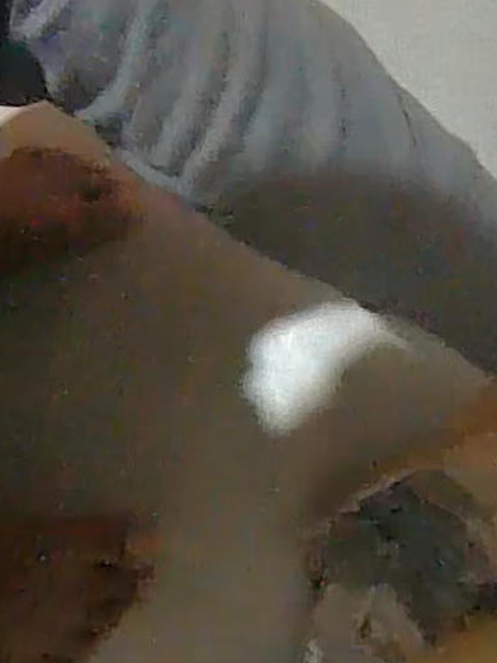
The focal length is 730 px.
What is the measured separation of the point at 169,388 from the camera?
54.1 cm

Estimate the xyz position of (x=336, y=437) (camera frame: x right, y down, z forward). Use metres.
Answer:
(0.064, 0.073, 0.528)

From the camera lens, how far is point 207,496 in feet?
1.748

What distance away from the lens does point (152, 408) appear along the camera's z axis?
1.769 feet

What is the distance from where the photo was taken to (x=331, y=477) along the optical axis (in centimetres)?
52.5

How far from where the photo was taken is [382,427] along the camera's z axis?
52.2 cm

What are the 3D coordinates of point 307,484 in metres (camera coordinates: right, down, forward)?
(0.043, 0.103, 0.526)

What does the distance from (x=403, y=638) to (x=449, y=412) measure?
0.463 ft

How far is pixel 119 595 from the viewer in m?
0.515

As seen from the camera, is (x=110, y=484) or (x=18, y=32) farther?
(x=110, y=484)

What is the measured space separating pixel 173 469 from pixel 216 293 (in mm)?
124

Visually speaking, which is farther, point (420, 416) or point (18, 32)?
point (420, 416)

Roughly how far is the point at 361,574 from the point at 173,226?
26.7cm

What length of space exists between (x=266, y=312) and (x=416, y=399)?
0.125 meters

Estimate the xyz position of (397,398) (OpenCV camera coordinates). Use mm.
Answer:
(107, 46, 520)

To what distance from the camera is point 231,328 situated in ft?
1.784

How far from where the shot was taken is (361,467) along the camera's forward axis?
0.522m

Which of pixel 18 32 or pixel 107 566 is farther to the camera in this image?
pixel 107 566

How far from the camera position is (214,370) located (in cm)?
54.3

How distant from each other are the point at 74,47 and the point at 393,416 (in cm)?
38.8
